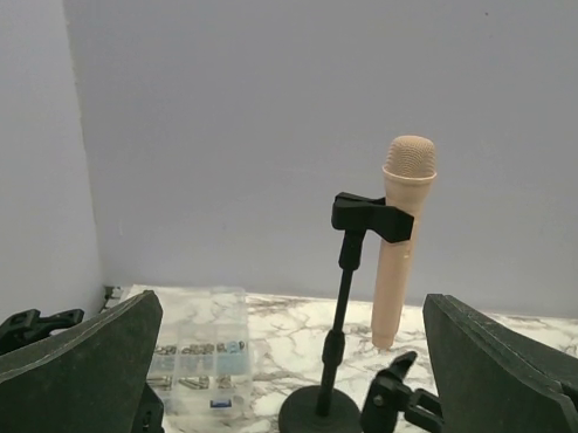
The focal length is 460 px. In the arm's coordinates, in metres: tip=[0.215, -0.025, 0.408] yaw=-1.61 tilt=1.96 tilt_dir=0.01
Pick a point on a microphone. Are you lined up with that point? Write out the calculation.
Microphone: at (408, 167)
Where the gripper would land if lowered straight down: below the picture
Error right in the picture ~ 0.095 m
Error up in the picture ~ 0.273 m
Picture right, in the arm's axes = (cos(yaw), sin(yaw)) = (cos(-1.61), sin(-1.61)) = (-0.039, -0.999)
Picture up, in the arm's axes = (-sin(yaw), cos(yaw)) = (0.999, -0.039)
Move = error right * picture right + error up * picture up = 0.095 * (-0.039, -0.999) + 0.273 * (0.999, -0.039) = (0.269, -0.106) m
Target = tip + move = (0.215, -0.025) + (0.269, -0.106) = (0.484, -0.131) m
Length of the move = sqrt(0.269**2 + (-0.106)**2) = 0.289 m
Lined up (within 0.02 m)? 0.289 >= 0.02, so no
